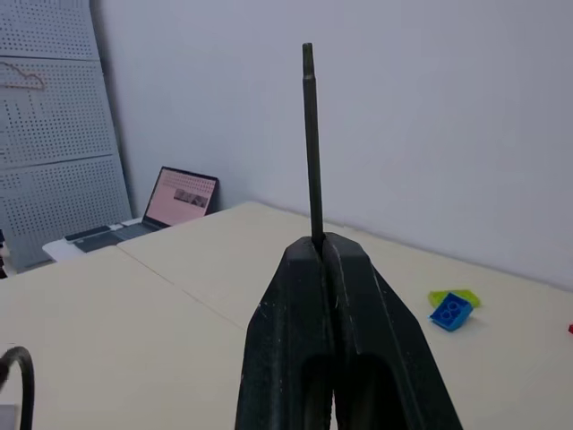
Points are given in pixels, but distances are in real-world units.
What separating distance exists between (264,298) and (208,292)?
531 millimetres

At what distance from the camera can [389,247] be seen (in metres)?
0.706

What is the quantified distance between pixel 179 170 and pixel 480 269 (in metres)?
0.965

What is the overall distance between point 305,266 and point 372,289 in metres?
0.015

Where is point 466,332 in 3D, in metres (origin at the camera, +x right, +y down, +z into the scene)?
(0.235, 0.148, 0.451)

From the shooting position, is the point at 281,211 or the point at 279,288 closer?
the point at 279,288

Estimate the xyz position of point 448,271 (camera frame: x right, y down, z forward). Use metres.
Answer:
(0.281, 0.093, 0.600)

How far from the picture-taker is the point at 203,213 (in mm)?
1086

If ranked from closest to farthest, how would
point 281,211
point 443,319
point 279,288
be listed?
1. point 279,288
2. point 443,319
3. point 281,211

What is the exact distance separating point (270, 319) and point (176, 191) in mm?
1184

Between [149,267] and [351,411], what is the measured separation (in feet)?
2.200

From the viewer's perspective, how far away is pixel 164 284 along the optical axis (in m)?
0.613

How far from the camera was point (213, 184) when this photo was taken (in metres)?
1.086

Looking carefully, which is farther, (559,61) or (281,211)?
(281,211)

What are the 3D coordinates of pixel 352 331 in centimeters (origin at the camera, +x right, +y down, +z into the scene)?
(1.2, 2.0, 6.2)

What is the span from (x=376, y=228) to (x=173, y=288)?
0.422 metres

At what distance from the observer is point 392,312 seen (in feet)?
0.221

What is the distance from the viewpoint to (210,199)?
1088mm

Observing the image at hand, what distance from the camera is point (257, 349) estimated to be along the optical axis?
0.062 meters

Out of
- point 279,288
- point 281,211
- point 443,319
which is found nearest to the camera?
point 279,288

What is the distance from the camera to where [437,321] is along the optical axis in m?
0.470

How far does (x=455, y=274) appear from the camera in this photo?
0.591 metres
